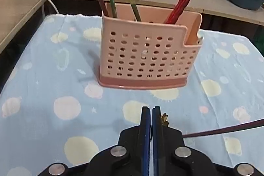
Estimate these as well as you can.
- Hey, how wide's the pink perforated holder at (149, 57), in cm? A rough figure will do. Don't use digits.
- eighteen centimetres
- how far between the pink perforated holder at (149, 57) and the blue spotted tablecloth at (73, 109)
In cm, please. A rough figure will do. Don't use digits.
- sixteen centimetres
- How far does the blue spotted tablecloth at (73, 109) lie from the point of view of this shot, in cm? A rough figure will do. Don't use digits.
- thirty-two centimetres
